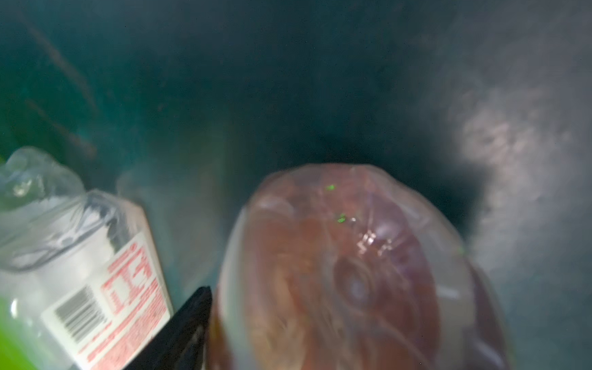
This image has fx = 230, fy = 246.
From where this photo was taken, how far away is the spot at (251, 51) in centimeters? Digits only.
7.3

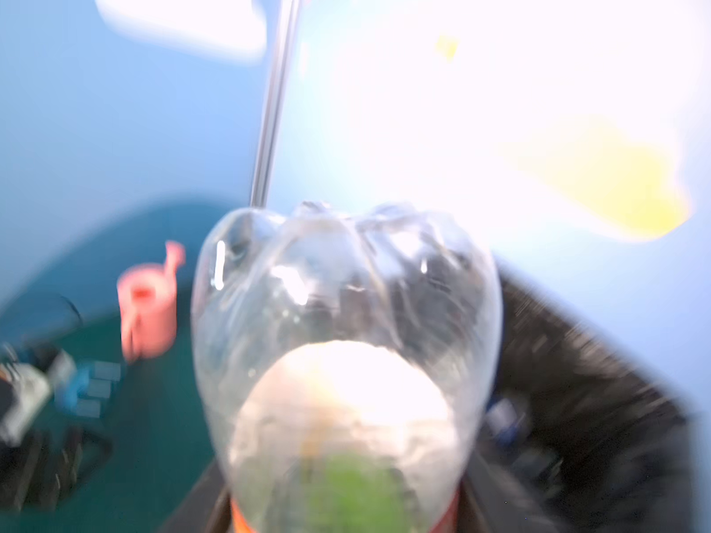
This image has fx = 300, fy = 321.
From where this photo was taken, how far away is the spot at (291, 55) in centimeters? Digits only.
61.6

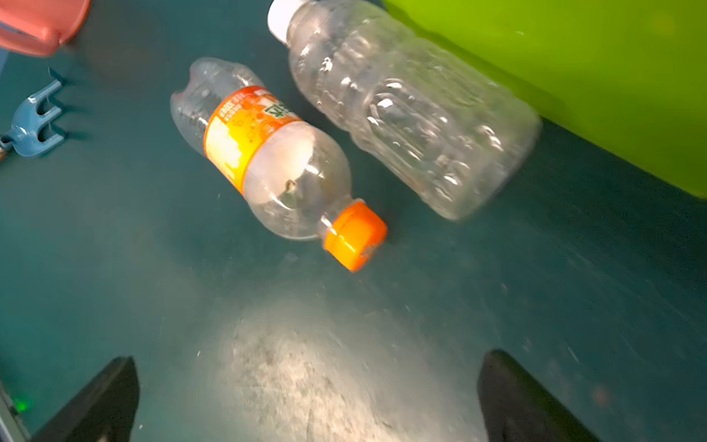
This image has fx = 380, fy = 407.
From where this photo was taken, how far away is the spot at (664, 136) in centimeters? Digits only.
15.1

